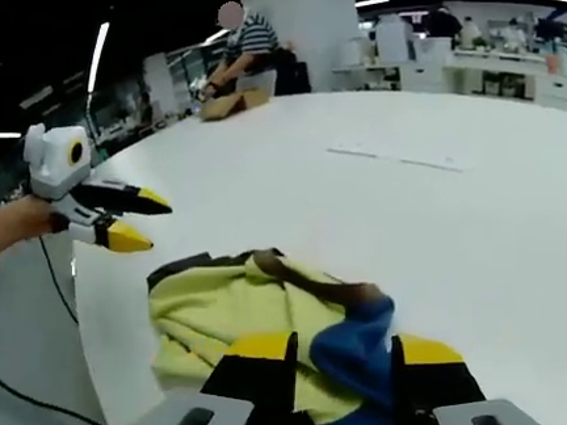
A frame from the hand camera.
What's the camera depth reading for point x=290, y=265?
A) 15.8 cm
B) 24.9 cm
C) 6.4 cm
D) 10.0 cm
B

Give the 3D distance separating the worktop near x=534, y=248 and the crumpled garment near x=265, y=320.
A) 12.8 cm
B) 19.0 cm
C) 28.4 cm
D) 8.6 cm
C

Distance from camera: which is greater, the worktop near x=534, y=248 or point x=490, y=19?
A) the worktop near x=534, y=248
B) point x=490, y=19
B

How far apart are point x=490, y=19 and point x=290, y=265 in real space, point to point?
A) 665.2 cm
B) 2518.8 cm
C) 1616.0 cm
D) 1036.8 cm
A

depth from camera for the crumpled garment near x=265, y=320
A) 39.3 cm
B) 71.3 cm
C) 129.3 cm
D) 21.7 cm
D

